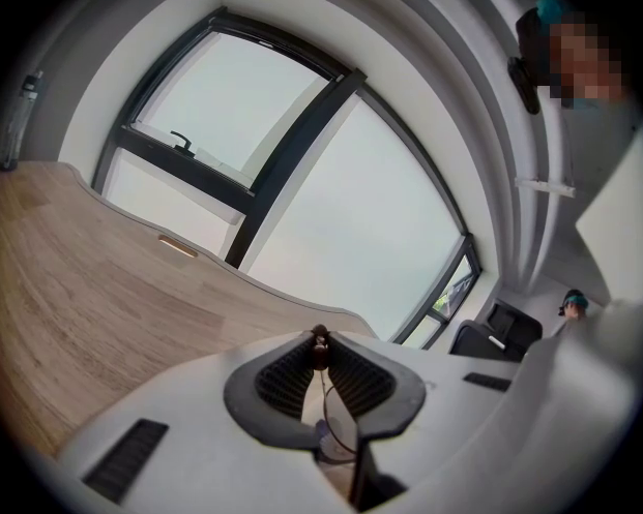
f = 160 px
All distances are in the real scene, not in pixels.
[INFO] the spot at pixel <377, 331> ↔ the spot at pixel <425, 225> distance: 40.0 inches
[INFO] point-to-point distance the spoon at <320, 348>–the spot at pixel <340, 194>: 32.8 inches
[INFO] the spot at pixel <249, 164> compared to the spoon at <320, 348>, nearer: the spoon at <320, 348>
